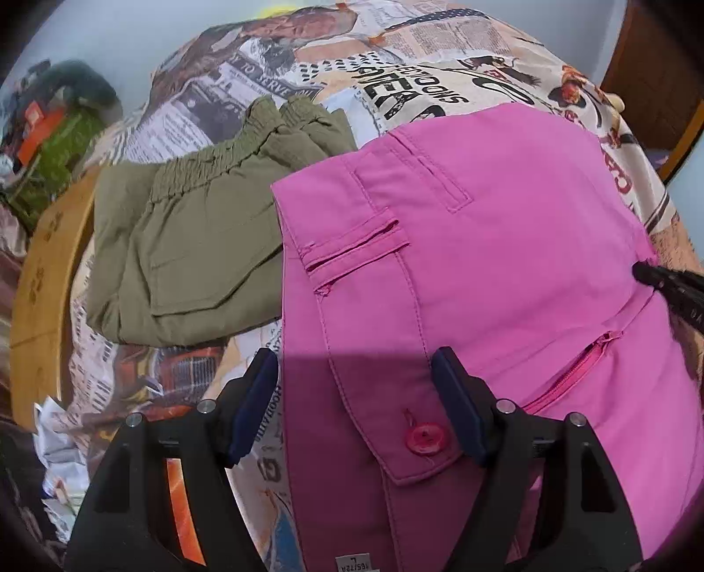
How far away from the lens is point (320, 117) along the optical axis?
7.47 inches

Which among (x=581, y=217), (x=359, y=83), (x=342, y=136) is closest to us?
(x=581, y=217)

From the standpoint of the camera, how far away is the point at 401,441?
0.269 feet

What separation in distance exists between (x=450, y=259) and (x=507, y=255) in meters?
0.026

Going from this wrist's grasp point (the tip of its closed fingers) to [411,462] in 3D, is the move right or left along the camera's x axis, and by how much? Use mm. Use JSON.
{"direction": "right", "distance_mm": 20}

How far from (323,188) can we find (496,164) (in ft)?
0.304

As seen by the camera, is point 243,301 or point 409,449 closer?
point 409,449

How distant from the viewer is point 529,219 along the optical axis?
10.5 centimetres

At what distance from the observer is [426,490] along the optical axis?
7.2 cm

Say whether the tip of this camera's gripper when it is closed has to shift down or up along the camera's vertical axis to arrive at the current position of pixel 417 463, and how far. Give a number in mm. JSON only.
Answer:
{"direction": "down", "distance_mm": 27}

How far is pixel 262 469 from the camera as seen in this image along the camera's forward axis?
109 mm

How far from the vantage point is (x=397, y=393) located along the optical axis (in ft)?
0.300

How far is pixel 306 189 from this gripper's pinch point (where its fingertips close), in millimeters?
88

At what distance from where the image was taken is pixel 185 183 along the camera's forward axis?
19.7 centimetres

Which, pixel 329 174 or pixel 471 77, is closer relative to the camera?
pixel 329 174

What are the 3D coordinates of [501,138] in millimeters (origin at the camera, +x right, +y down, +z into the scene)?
(86, -85, 124)

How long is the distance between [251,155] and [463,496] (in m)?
0.251

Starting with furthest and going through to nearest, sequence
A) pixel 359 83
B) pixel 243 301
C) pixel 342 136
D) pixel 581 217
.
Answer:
pixel 359 83, pixel 342 136, pixel 243 301, pixel 581 217

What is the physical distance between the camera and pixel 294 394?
0.099m

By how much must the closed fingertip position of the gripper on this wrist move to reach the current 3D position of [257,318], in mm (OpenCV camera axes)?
(-56, -15, 19)

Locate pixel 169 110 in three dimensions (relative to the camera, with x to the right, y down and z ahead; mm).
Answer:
(-264, -250, 260)

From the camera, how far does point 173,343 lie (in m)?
0.161

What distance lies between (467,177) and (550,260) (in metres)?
0.056

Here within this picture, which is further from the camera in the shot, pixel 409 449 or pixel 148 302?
pixel 148 302

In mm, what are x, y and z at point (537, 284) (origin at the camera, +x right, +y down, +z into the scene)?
(76, 0, 93)

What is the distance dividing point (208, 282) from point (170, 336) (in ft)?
0.172

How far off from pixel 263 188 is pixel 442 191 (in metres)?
0.123
